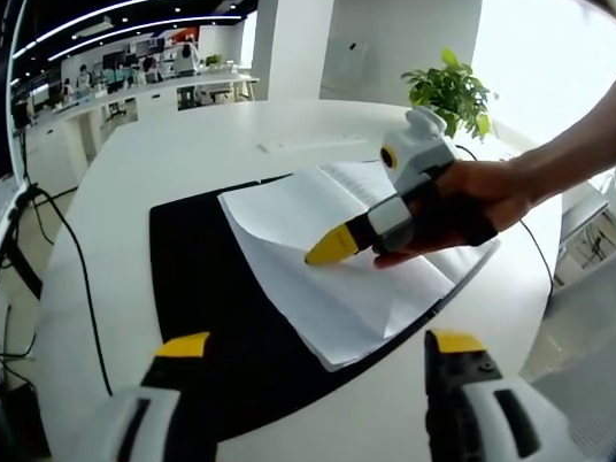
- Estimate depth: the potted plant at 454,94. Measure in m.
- ~0.66 meters
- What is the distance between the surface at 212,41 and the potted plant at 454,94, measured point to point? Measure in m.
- ~7.21 meters
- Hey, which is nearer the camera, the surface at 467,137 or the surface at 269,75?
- the surface at 467,137
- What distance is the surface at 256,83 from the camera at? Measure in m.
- ~2.61 meters
